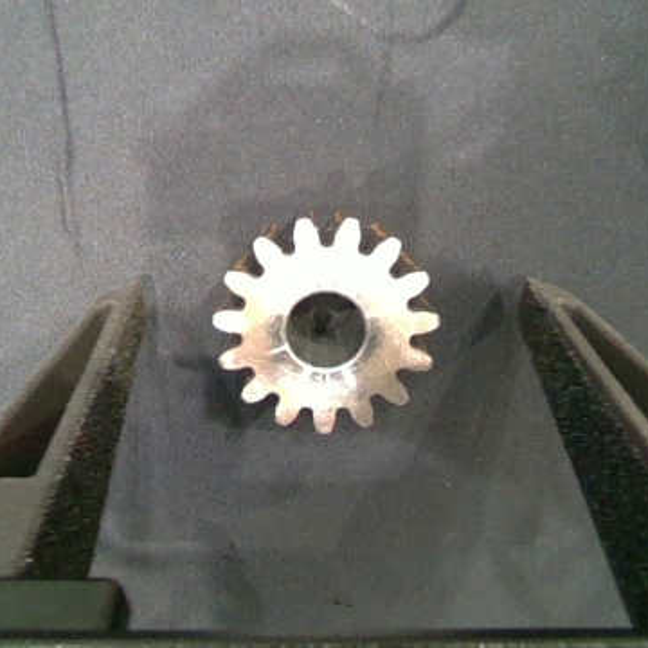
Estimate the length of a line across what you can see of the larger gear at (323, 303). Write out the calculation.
Real size ≈ 3.5 cm
Opposite edges: (309, 218), (340, 407)
Size in pixels = √((340 − 309)² + (407 − 218)²) = 192 px
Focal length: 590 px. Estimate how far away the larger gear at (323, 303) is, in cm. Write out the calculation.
Distance = focal length × real size ÷ size in pixels = 590 × 3.5 ÷ 192 = 10.8 cm
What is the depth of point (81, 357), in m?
0.101
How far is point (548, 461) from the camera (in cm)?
13.9
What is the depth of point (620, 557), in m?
0.085
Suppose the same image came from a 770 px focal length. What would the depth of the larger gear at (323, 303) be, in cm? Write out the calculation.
Distance = focal length × real size ÷ size in pixels = 770 × 3.5 ÷ 192 = 14.0 cm
